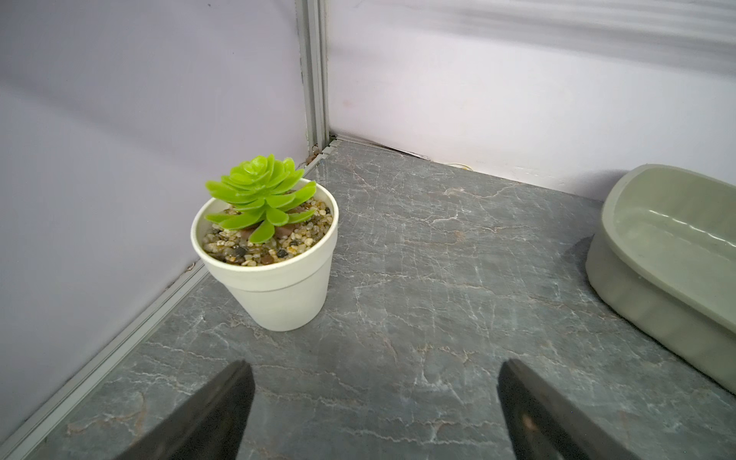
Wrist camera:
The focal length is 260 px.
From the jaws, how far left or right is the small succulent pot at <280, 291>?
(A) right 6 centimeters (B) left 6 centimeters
(B)
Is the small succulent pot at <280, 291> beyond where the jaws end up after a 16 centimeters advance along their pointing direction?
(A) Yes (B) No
(B)
